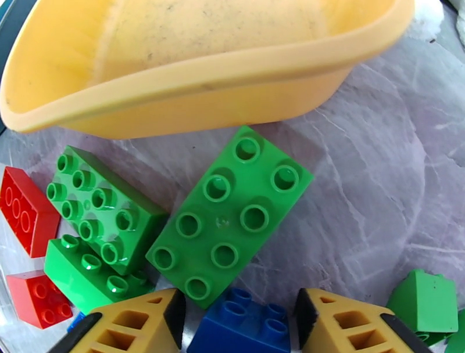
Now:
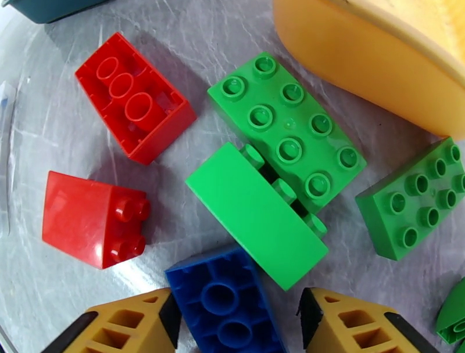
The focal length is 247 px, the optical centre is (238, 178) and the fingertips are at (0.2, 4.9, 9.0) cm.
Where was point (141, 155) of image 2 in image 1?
[37, 253]
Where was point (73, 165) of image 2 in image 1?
[26, 263]
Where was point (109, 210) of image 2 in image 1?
[30, 293]
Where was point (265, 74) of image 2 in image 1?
[62, 172]
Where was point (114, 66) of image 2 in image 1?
[11, 194]
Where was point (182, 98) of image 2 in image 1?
[35, 211]
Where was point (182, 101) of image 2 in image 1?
[36, 212]
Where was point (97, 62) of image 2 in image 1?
[4, 193]
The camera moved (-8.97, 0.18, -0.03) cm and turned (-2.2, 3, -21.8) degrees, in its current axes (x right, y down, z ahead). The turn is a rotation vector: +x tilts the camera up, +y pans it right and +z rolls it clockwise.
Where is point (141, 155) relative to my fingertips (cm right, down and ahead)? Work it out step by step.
Same point in image 1: (37, 253)
Lens distortion: too large to triangulate
Depth by eye: about 9.2 cm
Right of the camera: about -3.9 cm
Down from the camera: about -0.9 cm
From the fingertips = (right, down, depth) - fingertips = (-3.9, -0.9, 9.2) - (0.2, 4.9, 9.0) = (-4.1, -5.8, 0.2) cm
If I closed now, would that point be between the fingertips? no
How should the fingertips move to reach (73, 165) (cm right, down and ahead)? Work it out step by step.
Same point in image 1: (26, 263)
Lens distortion: too large to triangulate
Depth by eye: about 11.3 cm
Right of the camera: about -9.2 cm
Down from the camera: about -0.7 cm
From the fingertips = (right, down, depth) - fingertips = (-9.2, -0.7, 11.3) - (0.2, 4.9, 9.0) = (-9.4, -5.6, 2.3) cm
If I closed now, would that point be between the fingertips? no
